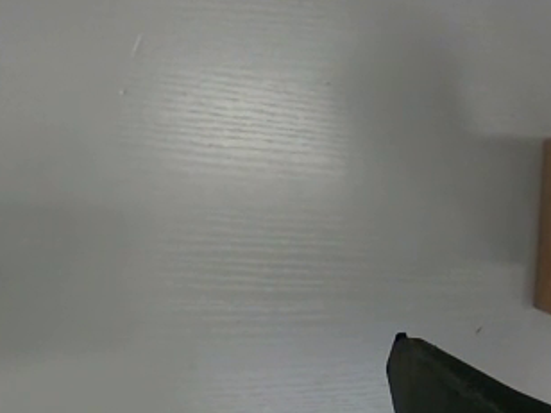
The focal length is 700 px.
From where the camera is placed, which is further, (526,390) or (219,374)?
(526,390)

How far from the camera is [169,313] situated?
1.057 ft

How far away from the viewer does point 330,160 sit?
336 millimetres

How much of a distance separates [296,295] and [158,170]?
0.09m

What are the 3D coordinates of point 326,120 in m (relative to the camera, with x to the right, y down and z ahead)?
(0.023, -0.039, 0.333)

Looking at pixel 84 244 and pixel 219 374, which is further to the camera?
pixel 219 374

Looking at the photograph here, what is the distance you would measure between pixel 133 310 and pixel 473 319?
177 mm

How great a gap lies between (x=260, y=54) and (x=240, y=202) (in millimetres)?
67

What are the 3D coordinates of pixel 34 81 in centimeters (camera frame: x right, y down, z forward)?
(-10.1, -5.3, 29.1)

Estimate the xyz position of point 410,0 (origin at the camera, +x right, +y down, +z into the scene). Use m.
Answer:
(0.061, -0.094, 0.337)

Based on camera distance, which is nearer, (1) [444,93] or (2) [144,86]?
(2) [144,86]

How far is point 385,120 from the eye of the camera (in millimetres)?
342

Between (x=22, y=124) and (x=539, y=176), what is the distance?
0.25 meters

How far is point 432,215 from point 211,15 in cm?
14.4

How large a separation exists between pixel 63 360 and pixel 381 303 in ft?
0.52

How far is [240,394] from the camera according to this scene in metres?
0.34

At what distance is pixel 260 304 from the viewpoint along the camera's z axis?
1.100 feet

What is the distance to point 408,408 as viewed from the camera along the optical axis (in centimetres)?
13.9

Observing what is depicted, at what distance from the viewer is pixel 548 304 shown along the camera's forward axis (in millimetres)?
374

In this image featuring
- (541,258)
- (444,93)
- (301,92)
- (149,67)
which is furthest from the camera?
(541,258)

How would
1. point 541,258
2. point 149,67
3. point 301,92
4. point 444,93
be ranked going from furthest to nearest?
point 541,258
point 444,93
point 301,92
point 149,67

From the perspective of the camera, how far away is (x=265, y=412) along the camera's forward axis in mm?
344

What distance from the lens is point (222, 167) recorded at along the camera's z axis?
321 millimetres
